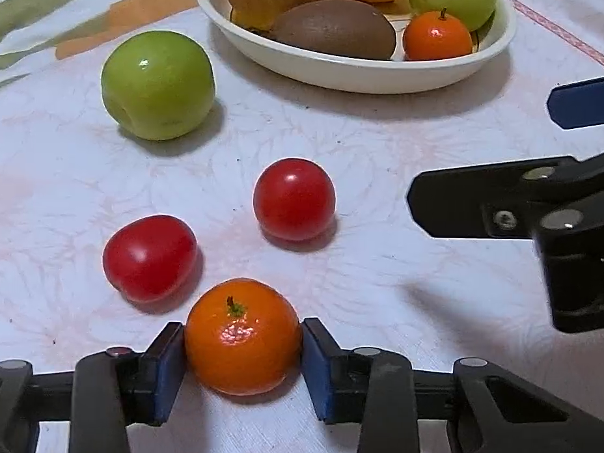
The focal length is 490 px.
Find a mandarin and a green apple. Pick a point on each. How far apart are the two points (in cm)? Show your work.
Mandarin: pixel (243, 336), depth ≈ 13.3 cm
Green apple: pixel (158, 86), depth ≈ 20.1 cm
Offset across the image ≈ 9.8 cm
Depth offset = 20.1 - 13.3 = 6.8 cm
Straight-line distance = √(offset across the image² + depth offset²) = √(9.8² + 6.8²) = 11.9 cm
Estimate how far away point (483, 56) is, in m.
0.212
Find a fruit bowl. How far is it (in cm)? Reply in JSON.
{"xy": [356, 75], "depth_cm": 21.5}
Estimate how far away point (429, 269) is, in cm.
18.0
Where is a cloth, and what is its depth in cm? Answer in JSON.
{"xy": [383, 176], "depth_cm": 21.1}
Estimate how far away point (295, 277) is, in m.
0.182
